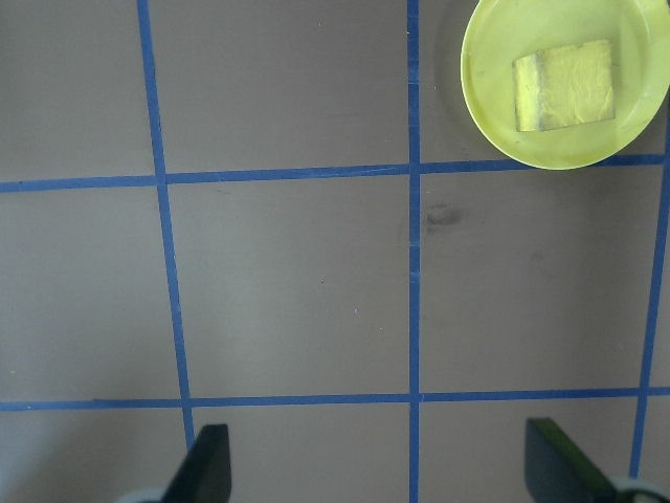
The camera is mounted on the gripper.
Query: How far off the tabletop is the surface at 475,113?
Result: It's 0.017 m up.
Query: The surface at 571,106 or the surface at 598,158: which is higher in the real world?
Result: It's the surface at 571,106.
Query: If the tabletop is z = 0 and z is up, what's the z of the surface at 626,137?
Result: Its height is 0.017 m.
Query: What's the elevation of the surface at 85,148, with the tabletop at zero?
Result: Its height is 0.000 m.
